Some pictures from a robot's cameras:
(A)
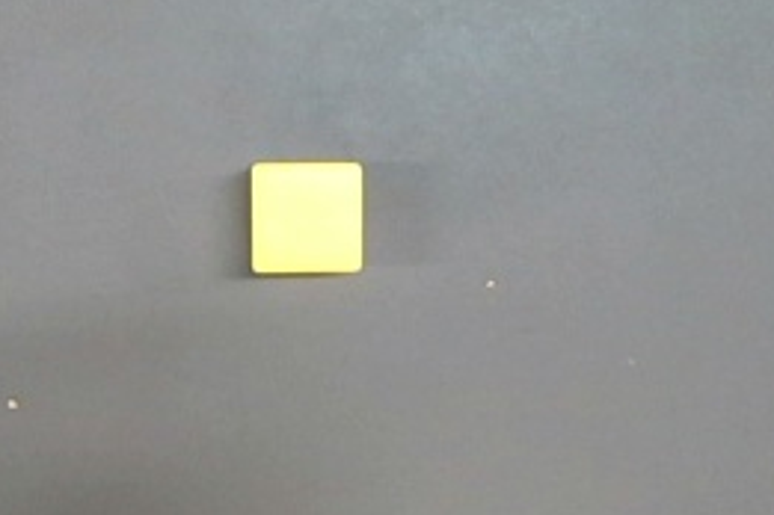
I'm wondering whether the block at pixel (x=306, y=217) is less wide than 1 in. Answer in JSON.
{"answer": false}
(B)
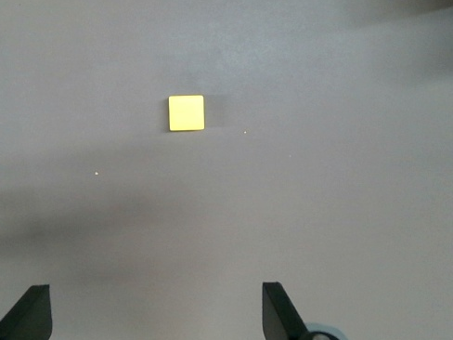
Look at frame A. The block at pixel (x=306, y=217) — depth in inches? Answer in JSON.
{"answer_in": 20.4}
